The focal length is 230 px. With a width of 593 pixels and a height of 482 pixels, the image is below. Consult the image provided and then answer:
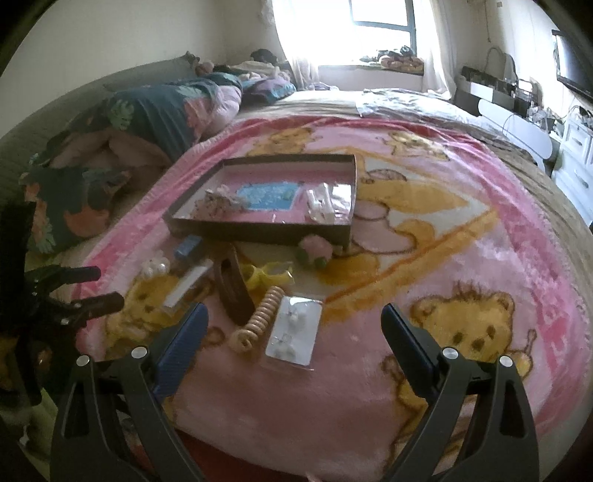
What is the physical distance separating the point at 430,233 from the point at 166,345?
0.33m

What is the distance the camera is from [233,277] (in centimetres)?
24.0

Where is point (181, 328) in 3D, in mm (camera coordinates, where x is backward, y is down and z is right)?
(-89, 38, -51)

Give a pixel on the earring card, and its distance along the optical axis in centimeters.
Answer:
[294, 330], 19.8 centimeters

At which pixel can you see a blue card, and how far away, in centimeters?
(267, 196), 39.3 centimeters

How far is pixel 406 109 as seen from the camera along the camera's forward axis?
0.86 metres

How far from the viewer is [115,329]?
0.23 m

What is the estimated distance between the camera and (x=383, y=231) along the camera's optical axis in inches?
12.00

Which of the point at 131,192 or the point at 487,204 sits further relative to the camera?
the point at 131,192

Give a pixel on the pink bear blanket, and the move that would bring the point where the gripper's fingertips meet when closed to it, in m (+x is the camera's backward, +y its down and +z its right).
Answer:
(463, 259), offset (-0.114, -0.015, 0.225)

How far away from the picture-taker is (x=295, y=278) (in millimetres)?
258

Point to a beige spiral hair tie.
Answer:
[259, 315]

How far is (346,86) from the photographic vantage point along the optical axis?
2.25 meters

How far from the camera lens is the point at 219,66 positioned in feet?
5.38

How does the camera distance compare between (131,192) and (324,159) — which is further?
(131,192)

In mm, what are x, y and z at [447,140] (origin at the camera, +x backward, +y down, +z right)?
(-555, -332, 496)

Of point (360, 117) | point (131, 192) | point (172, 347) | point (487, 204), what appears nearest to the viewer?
point (172, 347)

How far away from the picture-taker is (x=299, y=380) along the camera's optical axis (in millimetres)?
174

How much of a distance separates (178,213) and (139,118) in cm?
36.0

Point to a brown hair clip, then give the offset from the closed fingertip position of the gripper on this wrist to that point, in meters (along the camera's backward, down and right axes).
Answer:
[233, 293], offset (-0.101, 0.015, -0.065)

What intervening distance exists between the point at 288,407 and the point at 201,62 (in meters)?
2.49

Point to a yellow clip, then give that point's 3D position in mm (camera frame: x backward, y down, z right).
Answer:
(267,276), at (-245, 35, -30)

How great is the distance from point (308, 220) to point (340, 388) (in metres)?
0.23
